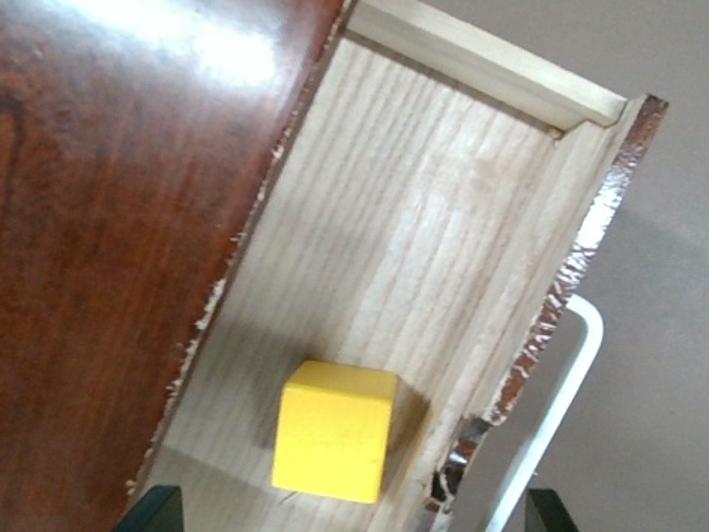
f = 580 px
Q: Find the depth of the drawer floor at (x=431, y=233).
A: ~294 mm
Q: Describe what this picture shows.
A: An open wooden drawer with a yellow block inside sits beside a glossy reddish-brown wooden surface, with dark gripper tips at the bottom edge.
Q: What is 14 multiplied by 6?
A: 14 multiplied by 6 is 84.
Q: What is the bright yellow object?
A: It is a yellow block.
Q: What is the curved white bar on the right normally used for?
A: Pulling something open
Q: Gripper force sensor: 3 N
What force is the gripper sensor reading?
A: The gripper force sensor reads 3 N.
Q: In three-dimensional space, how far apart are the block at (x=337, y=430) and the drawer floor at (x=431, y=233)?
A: ~108 mm
